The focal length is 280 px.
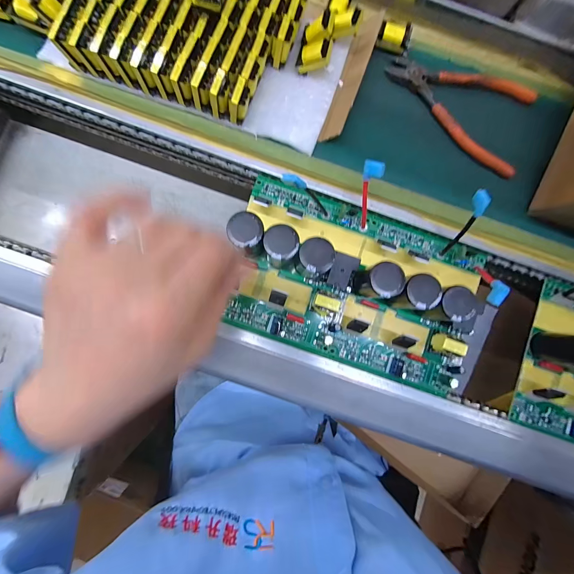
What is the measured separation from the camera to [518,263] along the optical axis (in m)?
0.278

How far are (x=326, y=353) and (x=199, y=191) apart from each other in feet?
0.894

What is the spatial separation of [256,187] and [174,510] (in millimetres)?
268

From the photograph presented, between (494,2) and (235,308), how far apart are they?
480mm

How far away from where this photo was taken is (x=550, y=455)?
0.870 feet

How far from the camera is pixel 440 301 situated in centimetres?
22.1

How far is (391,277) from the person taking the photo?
0.723ft

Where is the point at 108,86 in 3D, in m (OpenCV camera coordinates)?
(-0.165, -0.185, 0.255)

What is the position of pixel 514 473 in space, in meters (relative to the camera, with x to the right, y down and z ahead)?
(0.212, 0.174, 0.257)

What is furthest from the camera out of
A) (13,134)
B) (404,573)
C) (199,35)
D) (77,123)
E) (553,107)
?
(13,134)

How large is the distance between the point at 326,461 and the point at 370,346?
0.118 metres

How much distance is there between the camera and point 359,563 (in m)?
0.170

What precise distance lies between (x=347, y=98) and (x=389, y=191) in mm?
95

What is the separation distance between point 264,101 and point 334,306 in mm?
201

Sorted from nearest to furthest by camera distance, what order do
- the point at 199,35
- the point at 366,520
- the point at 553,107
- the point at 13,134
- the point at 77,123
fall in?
the point at 366,520, the point at 199,35, the point at 553,107, the point at 77,123, the point at 13,134

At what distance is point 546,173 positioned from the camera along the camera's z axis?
0.855ft

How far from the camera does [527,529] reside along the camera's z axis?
0.470m

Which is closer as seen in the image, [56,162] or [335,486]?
[335,486]

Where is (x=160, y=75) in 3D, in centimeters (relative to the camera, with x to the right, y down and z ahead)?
(-10.5, -17.5, 22.9)

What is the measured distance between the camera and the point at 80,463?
49.1 cm

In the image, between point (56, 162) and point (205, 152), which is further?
point (56, 162)

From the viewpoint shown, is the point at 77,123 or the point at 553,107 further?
the point at 77,123

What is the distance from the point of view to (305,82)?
26.2cm
